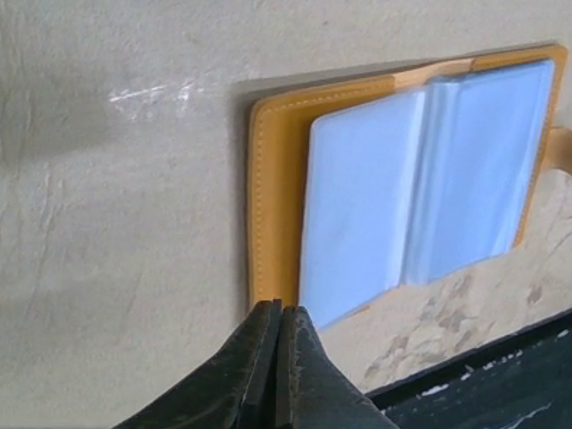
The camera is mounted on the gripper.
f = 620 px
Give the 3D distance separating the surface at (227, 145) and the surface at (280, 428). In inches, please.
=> About 5.4 inches.
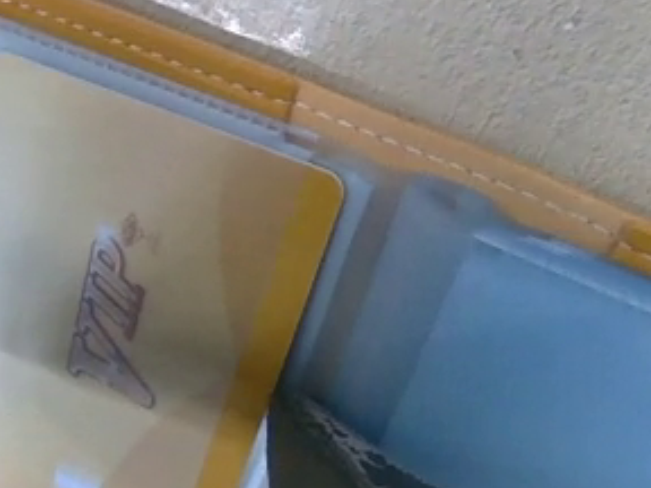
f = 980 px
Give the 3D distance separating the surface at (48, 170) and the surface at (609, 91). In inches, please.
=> About 3.0 inches.
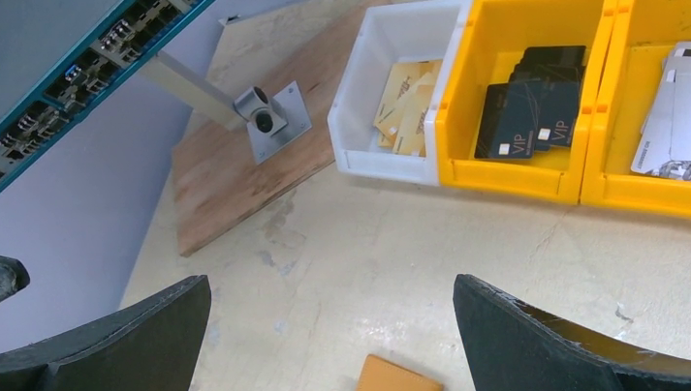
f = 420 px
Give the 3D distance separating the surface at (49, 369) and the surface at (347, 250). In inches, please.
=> About 16.7 inches.
